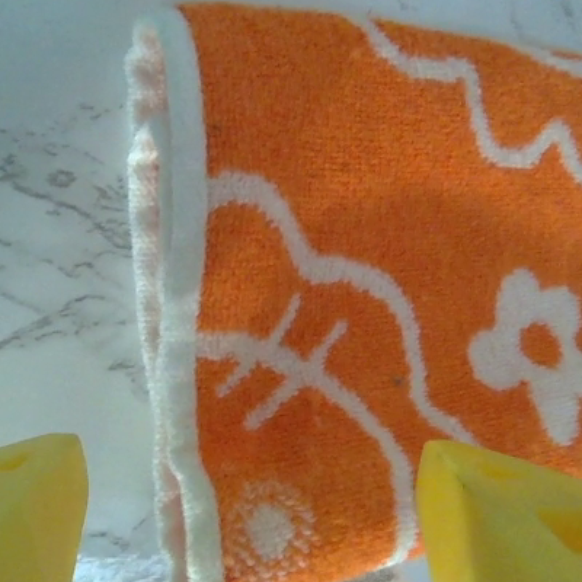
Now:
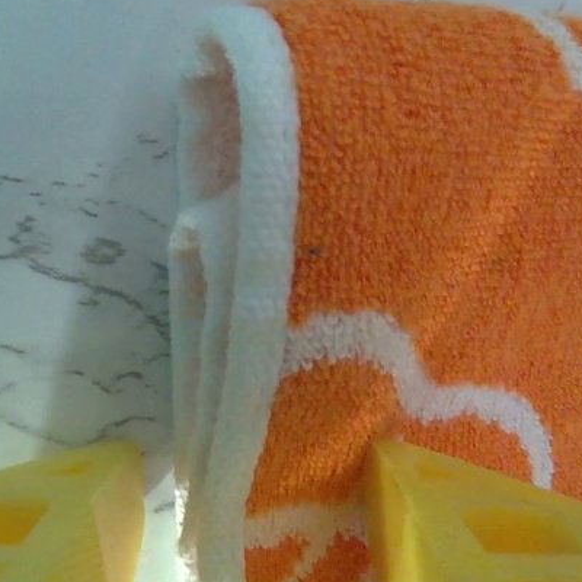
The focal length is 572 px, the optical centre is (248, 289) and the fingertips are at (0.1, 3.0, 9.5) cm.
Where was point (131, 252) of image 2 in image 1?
[81, 179]
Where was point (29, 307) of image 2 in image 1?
[13, 214]
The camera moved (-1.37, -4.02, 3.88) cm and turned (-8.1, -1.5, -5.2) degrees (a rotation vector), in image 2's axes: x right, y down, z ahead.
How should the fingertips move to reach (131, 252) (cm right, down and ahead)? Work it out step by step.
Same point in image 1: (81, 179)
Lens distortion: small
With the camera's turn undone = (81, 179) rotated by (8.1, 1.5, 5.2) degrees = (105, 79)
Parallax in y = 79 - 252 = -173 px
Pixels from centre = 79 - 289 = -210 px
Depth = (focal length * move down - pixels from centre * move ahead) / parallax = (572 * (-4.02) - (-210) * 3.88) / (-173) = (-2299.44 - (-814.8)) / (-173) = -1484.64 / (-173) = 8.6 cm
Right of the camera = (x - centre x) * depth / focal length = (131 - 248) * 8.6 / 572 = -1.8 cm
Down from the camera = (y - centre y) * depth / focal length = (252 - 289) * 8.6 / 572 = -0.6 cm
From the fingertips = (right, down, depth) - fingertips = (-1.8, -0.6, 8.6) - (0.1, 3.0, 9.5) = (-1.9, -3.6, -0.9) cm
Between the fingers? no
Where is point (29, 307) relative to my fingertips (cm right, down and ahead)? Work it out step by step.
Same point in image 1: (13, 214)
Lens distortion: small
With the camera's turn undone = (13, 214) rotated by (8.1, 1.5, 5.2) degrees = (35, 110)
Parallax in y = 110 - 307 = -197 px
Pixels from centre = 110 - 289 = -179 px
Depth = (focal length * move down - pixels from centre * move ahead) / parallax = (572 * (-4.02) - (-179) * 3.88) / (-197) = (-2299.44 - (-694.52)) / (-197) = -1604.92 / (-197) = 8.1 cm
Right of the camera = (x - centre x) * depth / focal length = (29 - 248) * 8.1 / 572 = -3.1 cm
Down from the camera = (y - centre y) * depth / focal length = (307 - 289) * 8.1 / 572 = 0.3 cm
From the fingertips = (right, down, depth) - fingertips = (-3.1, 0.3, 8.1) - (0.1, 3.0, 9.5) = (-3.2, -2.7, -1.4) cm
Between the fingers? no
